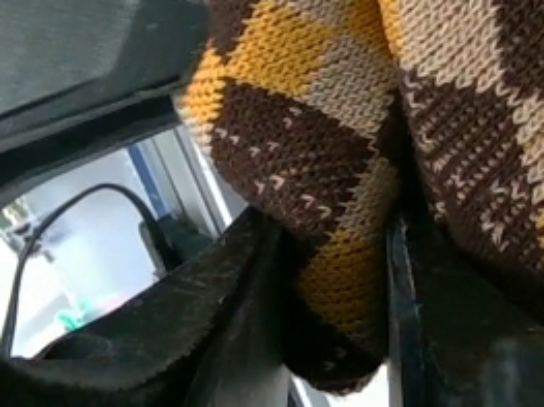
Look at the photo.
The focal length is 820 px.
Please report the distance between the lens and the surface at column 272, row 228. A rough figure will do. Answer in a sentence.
The range from the camera to the surface at column 272, row 228 is 5 in.
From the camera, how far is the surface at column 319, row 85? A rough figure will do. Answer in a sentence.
From the lens, the surface at column 319, row 85 is about 5 in away.
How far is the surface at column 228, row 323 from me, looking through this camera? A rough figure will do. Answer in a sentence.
The surface at column 228, row 323 lies at roughly 3 in from the camera.
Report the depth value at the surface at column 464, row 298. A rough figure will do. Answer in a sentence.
The surface at column 464, row 298 is at a depth of 4 in.
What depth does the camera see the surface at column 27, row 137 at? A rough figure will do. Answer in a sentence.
The depth of the surface at column 27, row 137 is 5 in.
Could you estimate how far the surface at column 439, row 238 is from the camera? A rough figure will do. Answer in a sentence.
The estimated depth of the surface at column 439, row 238 from the camera is 4 in.
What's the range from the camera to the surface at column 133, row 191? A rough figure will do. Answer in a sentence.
Along the camera's viewing axis, the surface at column 133, row 191 is 13 in out.
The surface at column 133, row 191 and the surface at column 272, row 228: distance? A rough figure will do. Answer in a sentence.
Measured point to point, the surface at column 133, row 191 and the surface at column 272, row 228 are 9 in apart.
